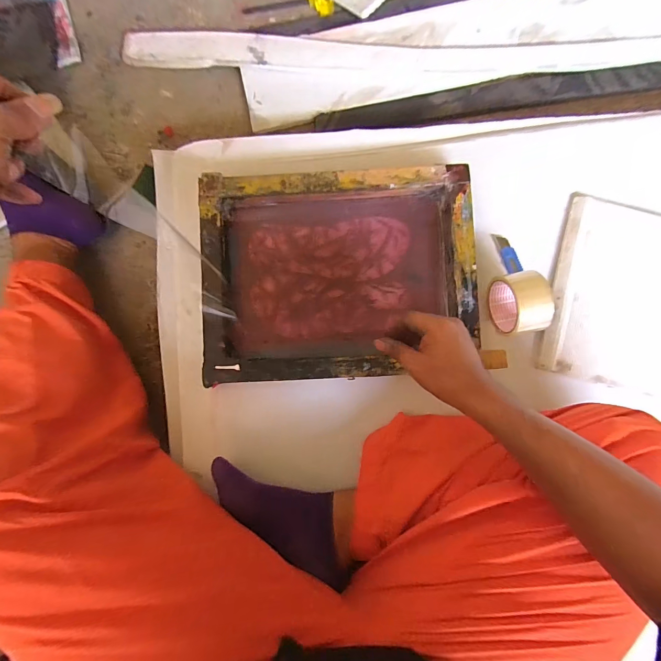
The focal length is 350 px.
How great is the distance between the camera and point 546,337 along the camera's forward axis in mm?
536

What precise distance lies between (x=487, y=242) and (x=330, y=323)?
0.286 meters

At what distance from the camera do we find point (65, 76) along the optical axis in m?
0.617

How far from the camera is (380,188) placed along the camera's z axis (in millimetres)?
526

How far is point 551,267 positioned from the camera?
55.7 cm

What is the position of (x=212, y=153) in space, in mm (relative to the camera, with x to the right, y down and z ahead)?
(-190, -287, 566)

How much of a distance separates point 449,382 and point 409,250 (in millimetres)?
248

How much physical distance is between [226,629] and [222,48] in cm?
85.4

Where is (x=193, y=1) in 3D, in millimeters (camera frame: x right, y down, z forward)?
(-249, -596, 635)

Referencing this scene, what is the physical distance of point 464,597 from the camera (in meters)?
0.387

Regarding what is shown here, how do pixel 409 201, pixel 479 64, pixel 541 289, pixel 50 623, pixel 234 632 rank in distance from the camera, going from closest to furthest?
pixel 50 623, pixel 234 632, pixel 541 289, pixel 409 201, pixel 479 64

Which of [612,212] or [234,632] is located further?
[612,212]

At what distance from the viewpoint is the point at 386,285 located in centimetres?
54.8

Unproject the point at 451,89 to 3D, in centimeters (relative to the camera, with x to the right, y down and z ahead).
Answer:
(22.0, -43.7, 63.5)

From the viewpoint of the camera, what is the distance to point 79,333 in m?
0.503

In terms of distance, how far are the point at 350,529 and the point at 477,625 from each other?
167 millimetres

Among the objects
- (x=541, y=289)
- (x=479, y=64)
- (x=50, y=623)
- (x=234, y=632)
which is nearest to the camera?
(x=50, y=623)

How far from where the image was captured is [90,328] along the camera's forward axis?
20.41 inches

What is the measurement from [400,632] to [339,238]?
0.500 meters

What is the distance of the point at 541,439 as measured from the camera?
1.091 feet

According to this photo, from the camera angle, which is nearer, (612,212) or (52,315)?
(52,315)

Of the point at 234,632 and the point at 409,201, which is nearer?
the point at 234,632

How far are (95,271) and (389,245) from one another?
1.562ft
